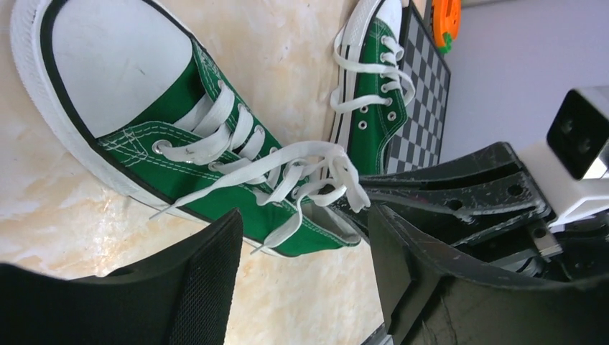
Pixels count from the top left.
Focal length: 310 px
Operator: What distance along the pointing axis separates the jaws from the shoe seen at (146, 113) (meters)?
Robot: 0.037 meters.
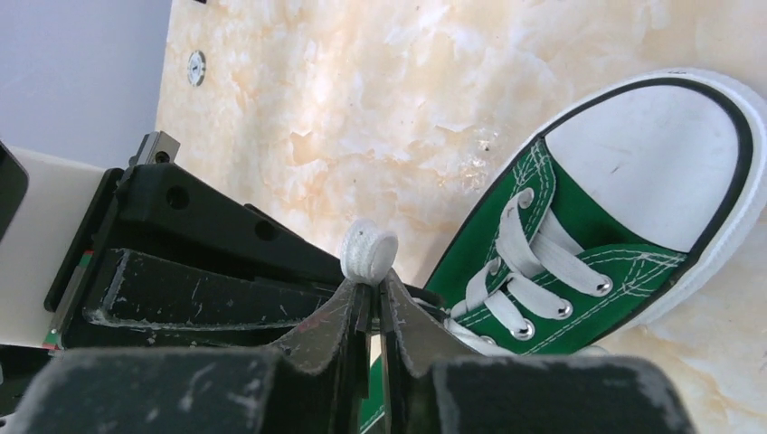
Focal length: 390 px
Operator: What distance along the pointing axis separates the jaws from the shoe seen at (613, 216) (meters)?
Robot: 0.015 meters.
